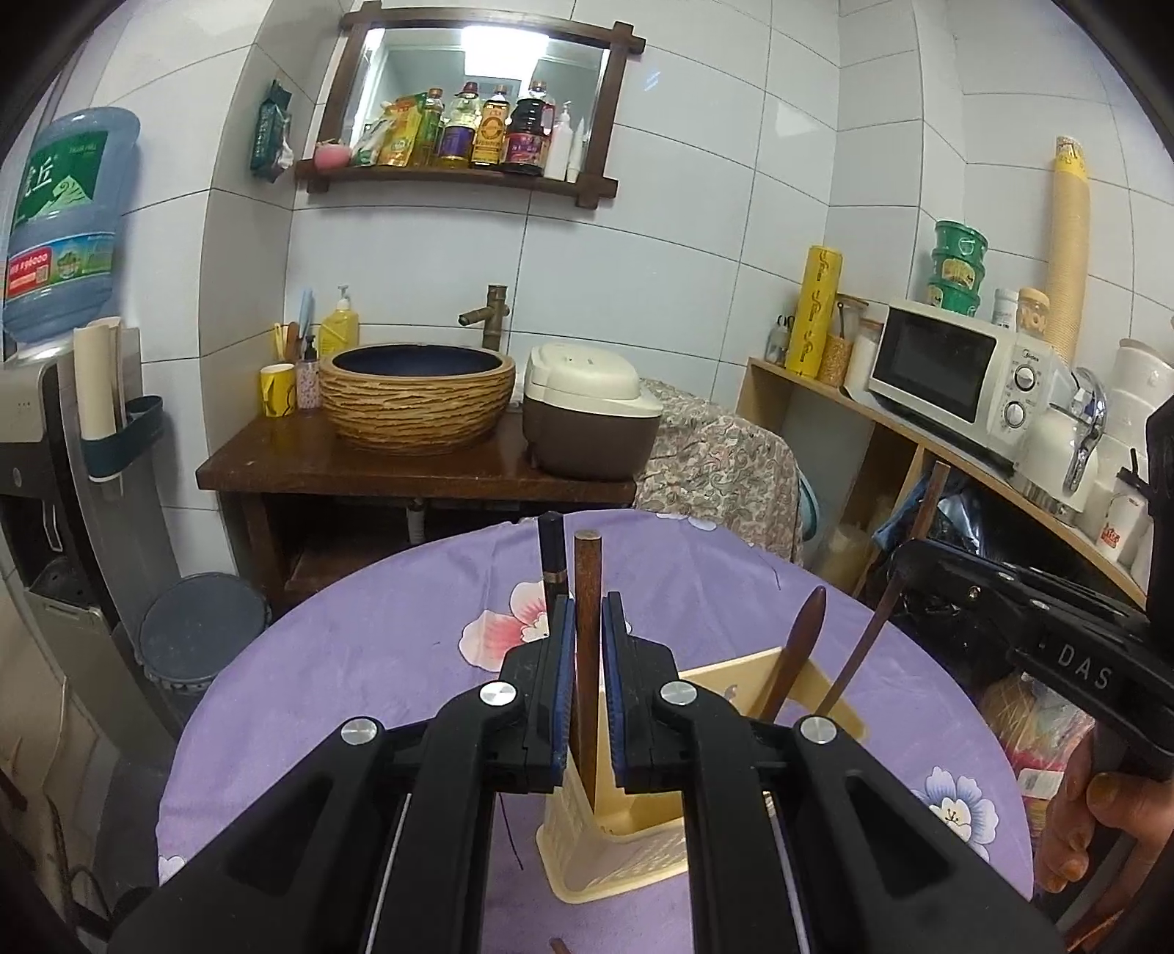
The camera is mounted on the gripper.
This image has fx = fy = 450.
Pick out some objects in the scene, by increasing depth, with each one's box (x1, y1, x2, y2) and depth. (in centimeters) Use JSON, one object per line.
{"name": "woven basin sink", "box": [320, 344, 515, 454], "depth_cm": 63.7}
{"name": "rice cooker", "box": [522, 343, 663, 480], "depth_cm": 66.4}
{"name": "yellow cup", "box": [260, 363, 296, 418], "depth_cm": 77.2}
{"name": "yellow soap bottle", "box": [318, 285, 359, 358], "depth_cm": 86.3}

